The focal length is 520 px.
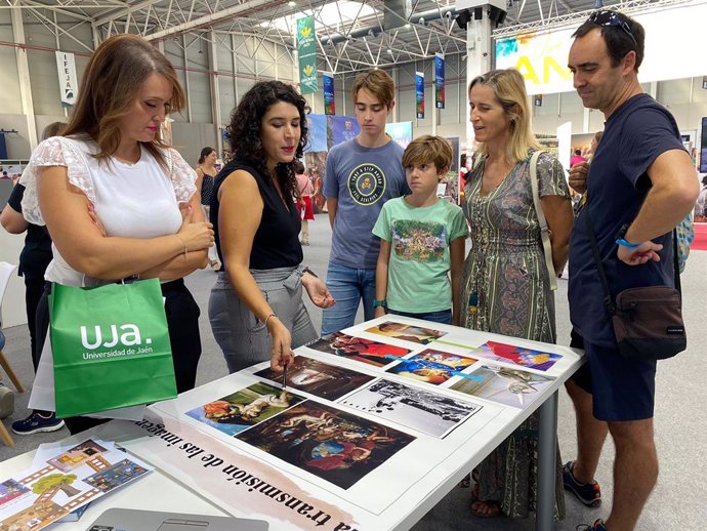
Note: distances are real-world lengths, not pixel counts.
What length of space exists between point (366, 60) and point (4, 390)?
60.7ft

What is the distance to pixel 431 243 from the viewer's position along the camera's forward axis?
6.28ft

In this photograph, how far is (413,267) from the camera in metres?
1.93

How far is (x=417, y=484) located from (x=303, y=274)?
35.2 inches

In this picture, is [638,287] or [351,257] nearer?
[638,287]

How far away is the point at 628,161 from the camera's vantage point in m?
1.27

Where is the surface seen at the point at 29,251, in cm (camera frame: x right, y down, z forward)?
(-161, -7, 259)

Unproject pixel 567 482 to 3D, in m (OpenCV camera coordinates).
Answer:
(0.80, 0.81, 1.96)

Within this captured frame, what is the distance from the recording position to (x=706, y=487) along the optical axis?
199cm

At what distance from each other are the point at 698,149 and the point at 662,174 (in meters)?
10.9

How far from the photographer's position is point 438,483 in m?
0.88

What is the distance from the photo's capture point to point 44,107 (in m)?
12.8

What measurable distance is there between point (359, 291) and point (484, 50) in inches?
130

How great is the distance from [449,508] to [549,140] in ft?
22.7

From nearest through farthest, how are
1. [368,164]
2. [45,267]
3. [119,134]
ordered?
[119,134], [368,164], [45,267]

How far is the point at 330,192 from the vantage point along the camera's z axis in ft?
7.66

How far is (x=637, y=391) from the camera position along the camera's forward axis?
55.3 inches

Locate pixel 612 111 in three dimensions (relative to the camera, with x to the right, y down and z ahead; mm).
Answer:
(709, -423, 1430)

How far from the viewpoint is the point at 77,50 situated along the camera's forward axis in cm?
1338

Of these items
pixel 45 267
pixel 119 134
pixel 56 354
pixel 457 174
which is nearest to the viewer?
pixel 56 354

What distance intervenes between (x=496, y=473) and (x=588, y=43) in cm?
135

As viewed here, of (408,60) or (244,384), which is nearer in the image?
(244,384)

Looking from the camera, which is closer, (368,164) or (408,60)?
(368,164)
